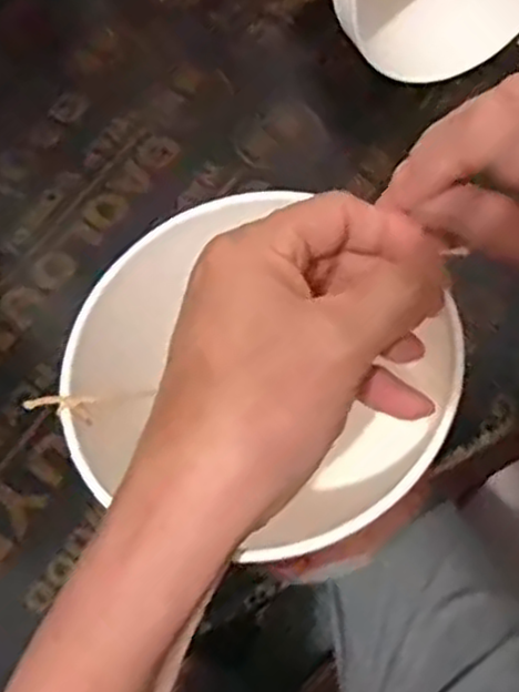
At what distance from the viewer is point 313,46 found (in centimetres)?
59.6

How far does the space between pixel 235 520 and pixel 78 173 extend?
0.375 meters

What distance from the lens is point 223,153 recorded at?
1.862 feet

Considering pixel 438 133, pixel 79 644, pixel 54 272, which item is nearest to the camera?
pixel 79 644

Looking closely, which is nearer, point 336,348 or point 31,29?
point 336,348

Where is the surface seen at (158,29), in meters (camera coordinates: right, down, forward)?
(-0.079, -0.250, 0.628)

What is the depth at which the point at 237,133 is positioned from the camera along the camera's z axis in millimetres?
573

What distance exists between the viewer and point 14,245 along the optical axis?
21.52 inches

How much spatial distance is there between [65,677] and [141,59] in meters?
0.485

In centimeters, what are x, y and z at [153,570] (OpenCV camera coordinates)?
(-3.0, 6.5, 25.0)

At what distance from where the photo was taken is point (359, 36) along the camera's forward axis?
524 mm

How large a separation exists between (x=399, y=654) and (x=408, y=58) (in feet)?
1.424

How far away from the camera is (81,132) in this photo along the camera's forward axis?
0.589 m

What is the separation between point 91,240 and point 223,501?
32.5 cm

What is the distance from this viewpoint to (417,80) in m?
0.549

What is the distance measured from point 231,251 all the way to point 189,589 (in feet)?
0.365

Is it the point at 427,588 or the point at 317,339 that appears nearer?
the point at 317,339

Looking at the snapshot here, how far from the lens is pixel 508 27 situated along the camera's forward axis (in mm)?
535

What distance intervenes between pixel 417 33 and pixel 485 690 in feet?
1.500

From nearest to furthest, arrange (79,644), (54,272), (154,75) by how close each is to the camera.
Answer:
(79,644), (54,272), (154,75)

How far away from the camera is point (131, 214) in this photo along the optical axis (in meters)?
0.546

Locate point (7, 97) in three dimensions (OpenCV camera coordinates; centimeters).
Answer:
(-19.0, -19.1, 62.0)

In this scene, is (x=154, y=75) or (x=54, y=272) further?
(x=154, y=75)
